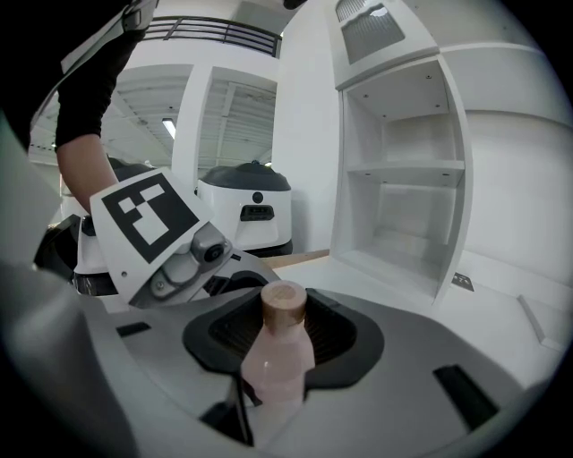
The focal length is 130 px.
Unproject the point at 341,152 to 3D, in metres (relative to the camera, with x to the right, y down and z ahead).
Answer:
(0.153, -0.200, 0.325)

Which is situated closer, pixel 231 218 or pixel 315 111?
pixel 231 218

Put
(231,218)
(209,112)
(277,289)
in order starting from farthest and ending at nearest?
(209,112)
(231,218)
(277,289)

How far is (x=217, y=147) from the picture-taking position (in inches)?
145.75

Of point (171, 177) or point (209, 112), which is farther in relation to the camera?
point (209, 112)

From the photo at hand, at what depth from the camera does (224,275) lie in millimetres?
115

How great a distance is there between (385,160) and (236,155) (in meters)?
5.346

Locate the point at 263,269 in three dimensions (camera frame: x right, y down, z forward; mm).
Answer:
(-25, 50, 148)

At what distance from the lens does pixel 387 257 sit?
35.9cm

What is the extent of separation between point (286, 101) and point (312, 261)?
1487 mm

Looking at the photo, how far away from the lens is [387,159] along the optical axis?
0.417 metres

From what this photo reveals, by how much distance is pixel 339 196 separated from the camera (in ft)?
1.138

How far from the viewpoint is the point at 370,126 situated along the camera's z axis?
1.120ft

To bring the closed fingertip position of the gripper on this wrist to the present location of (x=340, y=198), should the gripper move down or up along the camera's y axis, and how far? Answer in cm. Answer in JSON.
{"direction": "up", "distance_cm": 12.8}

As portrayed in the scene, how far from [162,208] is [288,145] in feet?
3.868

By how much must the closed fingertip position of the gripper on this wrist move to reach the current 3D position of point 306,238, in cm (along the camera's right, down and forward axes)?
(14.9, 3.1, 78.3)

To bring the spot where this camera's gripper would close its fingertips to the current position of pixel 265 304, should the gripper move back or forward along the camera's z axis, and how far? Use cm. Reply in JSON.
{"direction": "back", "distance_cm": 2.2}

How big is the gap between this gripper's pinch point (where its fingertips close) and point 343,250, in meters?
0.335

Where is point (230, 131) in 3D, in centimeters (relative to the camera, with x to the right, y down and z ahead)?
(-135.7, -235.0, 279.6)

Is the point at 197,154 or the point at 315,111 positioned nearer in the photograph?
the point at 315,111

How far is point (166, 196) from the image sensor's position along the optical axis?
0.321ft

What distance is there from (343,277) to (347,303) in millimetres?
260

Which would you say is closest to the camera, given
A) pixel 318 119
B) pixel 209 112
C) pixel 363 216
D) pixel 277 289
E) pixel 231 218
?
pixel 277 289

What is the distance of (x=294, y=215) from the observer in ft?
3.345

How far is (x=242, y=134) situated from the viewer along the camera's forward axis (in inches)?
119.59

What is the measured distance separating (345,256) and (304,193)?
0.606 m

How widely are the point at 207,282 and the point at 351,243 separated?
40.4 cm
